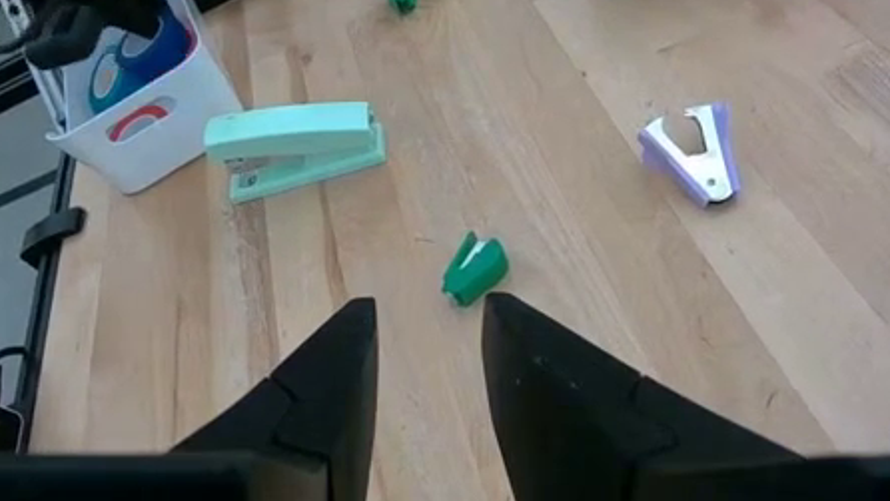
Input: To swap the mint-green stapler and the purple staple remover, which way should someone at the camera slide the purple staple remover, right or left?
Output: Left.
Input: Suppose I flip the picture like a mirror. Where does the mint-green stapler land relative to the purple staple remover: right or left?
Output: Right.
